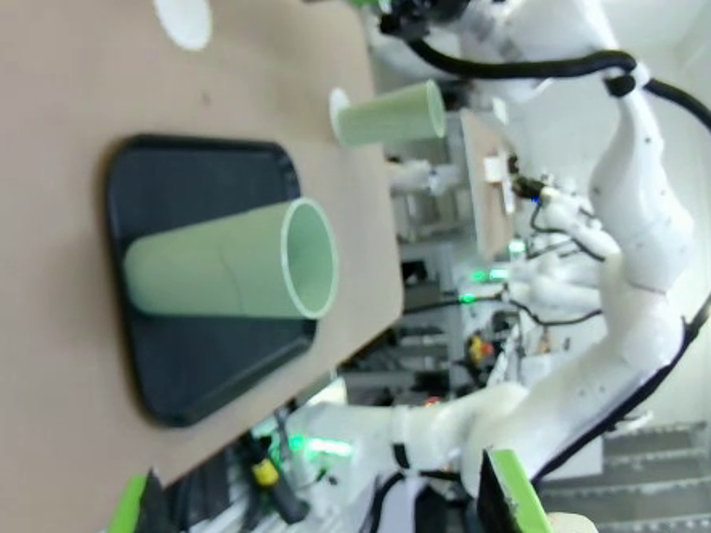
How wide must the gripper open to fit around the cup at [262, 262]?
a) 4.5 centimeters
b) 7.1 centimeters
b)
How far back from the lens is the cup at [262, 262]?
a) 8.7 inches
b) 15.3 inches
b)
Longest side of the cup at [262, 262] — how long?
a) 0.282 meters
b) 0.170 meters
b)
